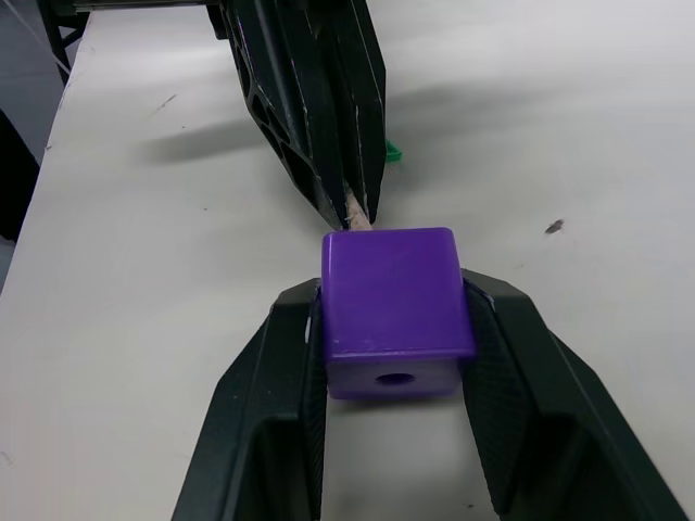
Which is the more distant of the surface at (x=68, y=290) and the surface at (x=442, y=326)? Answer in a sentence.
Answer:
From the camera's viewpoint, the farther of the surface at (x=68, y=290) and the surface at (x=442, y=326) is the surface at (x=68, y=290).
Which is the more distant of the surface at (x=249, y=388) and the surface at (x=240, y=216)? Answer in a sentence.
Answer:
From the camera's viewpoint, the farther of the surface at (x=249, y=388) and the surface at (x=240, y=216) is the surface at (x=240, y=216).
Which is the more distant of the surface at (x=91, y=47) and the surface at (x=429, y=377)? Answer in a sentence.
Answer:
From the camera's viewpoint, the farther of the surface at (x=91, y=47) and the surface at (x=429, y=377) is the surface at (x=91, y=47).
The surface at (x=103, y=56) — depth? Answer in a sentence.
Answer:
The range from the camera to the surface at (x=103, y=56) is 205 mm.
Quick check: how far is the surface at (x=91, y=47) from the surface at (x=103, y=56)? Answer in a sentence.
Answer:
The distance of the surface at (x=91, y=47) from the surface at (x=103, y=56) is about 13 mm.
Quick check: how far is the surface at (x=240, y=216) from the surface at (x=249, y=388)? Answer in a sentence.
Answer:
The surface at (x=240, y=216) and the surface at (x=249, y=388) are 83 mm apart.
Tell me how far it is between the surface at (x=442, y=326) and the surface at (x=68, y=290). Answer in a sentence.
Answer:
As the crow flies, the surface at (x=442, y=326) to the surface at (x=68, y=290) is 109 mm.
